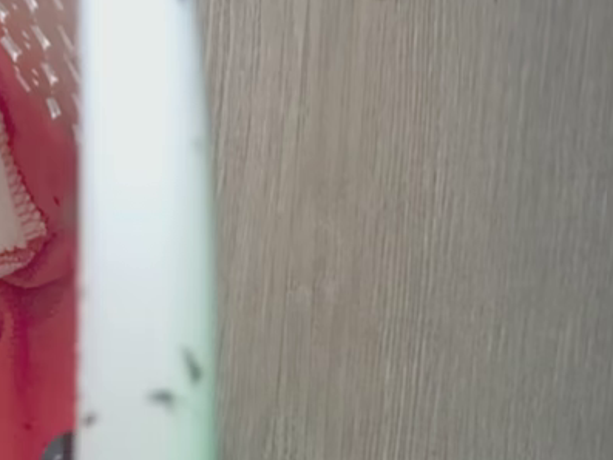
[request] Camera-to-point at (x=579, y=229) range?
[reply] It's 30.5 centimetres away.
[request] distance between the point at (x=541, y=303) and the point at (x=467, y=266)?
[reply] Roughly 2.9 centimetres in a straight line.
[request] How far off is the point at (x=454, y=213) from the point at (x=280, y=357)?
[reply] approx 8.2 centimetres
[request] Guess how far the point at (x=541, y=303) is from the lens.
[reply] Estimated at 30.0 centimetres.
